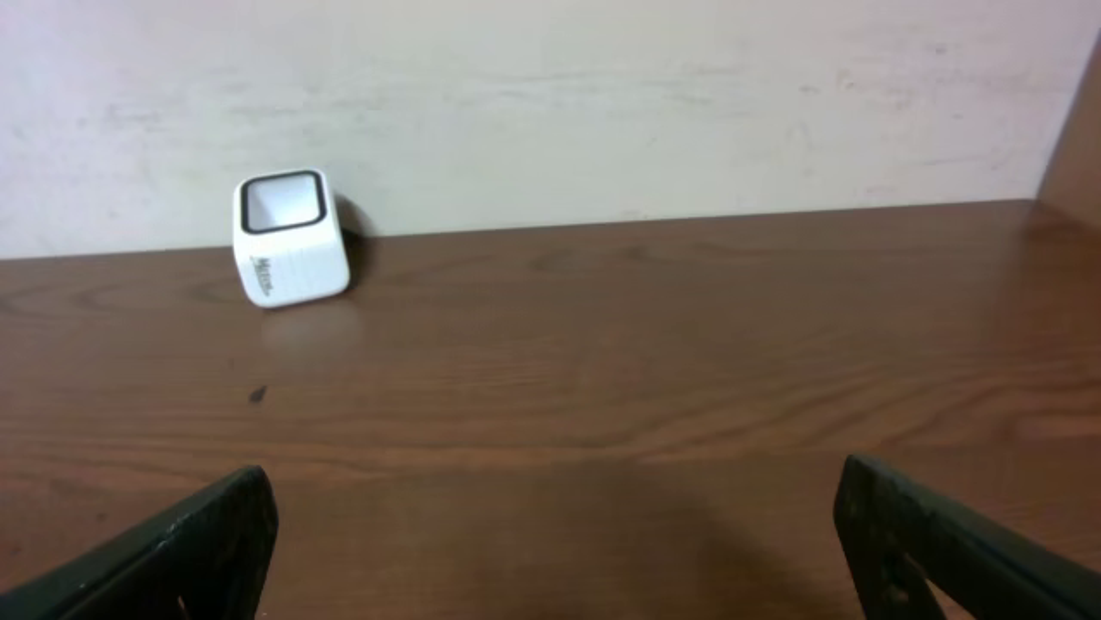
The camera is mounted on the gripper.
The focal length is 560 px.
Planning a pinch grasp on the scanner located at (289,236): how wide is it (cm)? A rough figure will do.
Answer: 9
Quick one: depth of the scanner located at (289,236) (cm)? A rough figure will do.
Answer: 46
